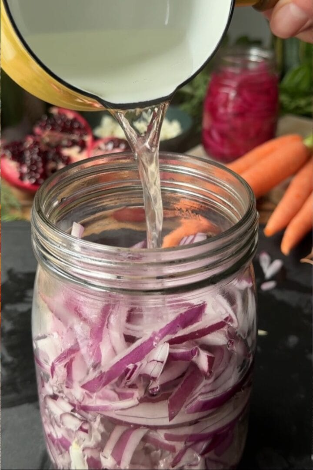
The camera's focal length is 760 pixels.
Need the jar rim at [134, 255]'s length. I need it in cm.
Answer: The length of the jar rim at [134, 255] is about 9.2 cm.
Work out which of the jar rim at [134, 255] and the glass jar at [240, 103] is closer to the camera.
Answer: Of the jar rim at [134, 255] and the glass jar at [240, 103], the camera is closer to the jar rim.
